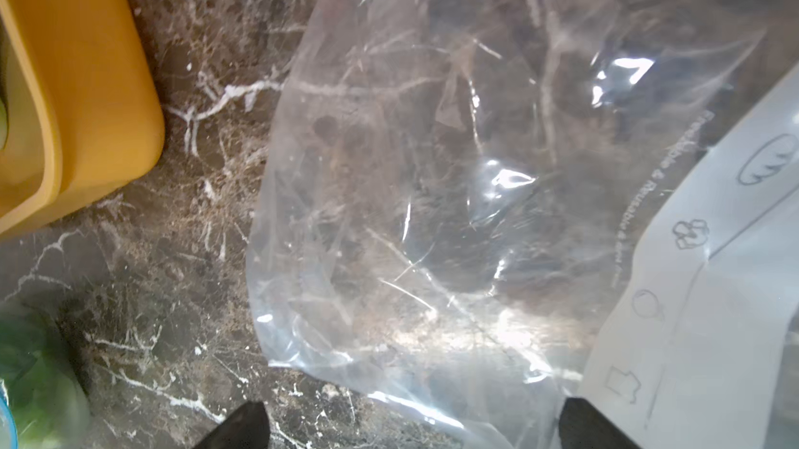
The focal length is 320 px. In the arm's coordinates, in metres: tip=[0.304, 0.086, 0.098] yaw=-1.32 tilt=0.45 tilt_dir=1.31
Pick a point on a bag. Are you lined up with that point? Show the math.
Bag: at (509, 99)
Spot straight below the gripper: (479, 295)
Offset right in the picture ~ 0.009 m
Offset up in the picture ~ 0.092 m
Picture right, in the arm's axes = (cos(yaw), sin(yaw)) = (cos(-1.32), sin(-1.32)) = (0.248, -0.969)
Picture up, in the arm's axes = (-sin(yaw), cos(yaw)) = (0.969, 0.248)
Move = offset right * picture right + offset up * picture up = 0.009 * (0.248, -0.969) + 0.092 * (0.969, 0.248) = (0.091, 0.014) m
Target = tip + move = (0.304, 0.086) + (0.091, 0.014) = (0.395, 0.100) m
Length of the move = sqrt(0.091**2 + 0.014**2) = 0.092 m
Lined up (within 0.02 m)? 0.092 >= 0.02, so no
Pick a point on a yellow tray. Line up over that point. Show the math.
Yellow tray: at (70, 69)
Spot straight below the gripper: (479, 295)
Offset right in the picture ~ -0.219 m
Offset up in the picture ~ 0.110 m
Picture right, in the arm's axes = (cos(yaw), sin(yaw)) = (cos(-1.32), sin(-1.32)) = (0.248, -0.969)
Picture up, in the arm's axes = (-sin(yaw), cos(yaw)) = (0.969, 0.248)
Move = offset right * picture right + offset up * picture up = -0.219 * (0.248, -0.969) + 0.110 * (0.969, 0.248) = (0.052, 0.239) m
Target = tip + move = (0.304, 0.086) + (0.052, 0.239) = (0.356, 0.325) m
Length of the move = sqrt(0.052**2 + 0.239**2) = 0.245 m
Lined up to begin with (within 0.02 m)? 0.245 >= 0.02, so no
